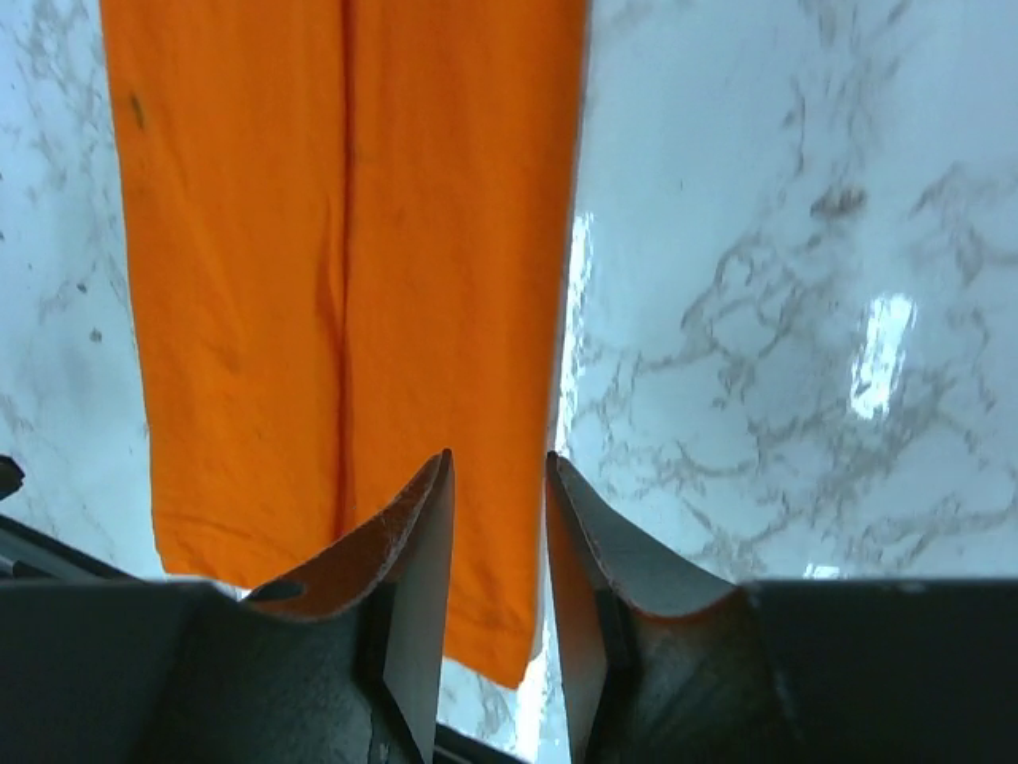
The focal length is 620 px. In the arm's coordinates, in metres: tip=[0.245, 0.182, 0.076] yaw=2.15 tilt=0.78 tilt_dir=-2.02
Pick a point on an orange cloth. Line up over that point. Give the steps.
Orange cloth: pixel (347, 171)
Where the gripper would land: (590, 406)
Gap right in the picture ≈ -0.092 m
Gap up in the picture ≈ 0.079 m
Picture right, in the arm's axes = (cos(yaw), sin(yaw)) = (cos(2.15), sin(2.15)) = (-0.547, 0.837)
Picture up, in the arm's axes = (-sin(yaw), cos(yaw)) = (-0.837, -0.547)
Move = gap right × picture right + gap up × picture up = -0.092 × (-0.547, 0.837) + 0.079 × (-0.837, -0.547) = (-0.016, -0.120) m
Goal = tip + move = (0.245, 0.182) + (-0.016, -0.120) = (0.229, 0.062) m
Distance to move = √((-0.016)² + (-0.120)²) = 0.121 m
Lined up before moving (within 0.02 m)? 0.121 ≥ 0.02, so no
